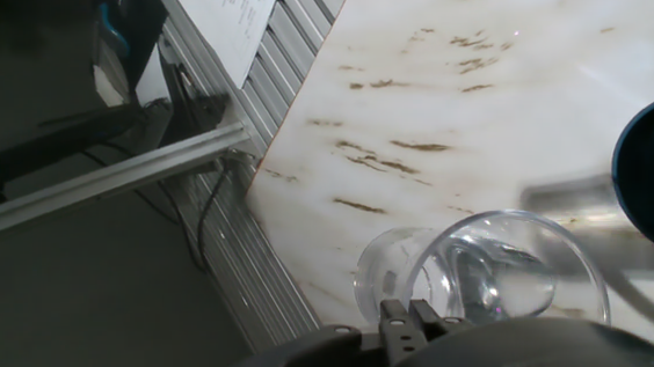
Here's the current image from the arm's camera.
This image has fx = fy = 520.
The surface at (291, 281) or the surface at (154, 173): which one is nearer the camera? surface at (154, 173)
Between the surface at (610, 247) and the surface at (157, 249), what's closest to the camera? surface at (610, 247)
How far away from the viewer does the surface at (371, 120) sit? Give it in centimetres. 52.7
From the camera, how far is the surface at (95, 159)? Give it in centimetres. 99.5
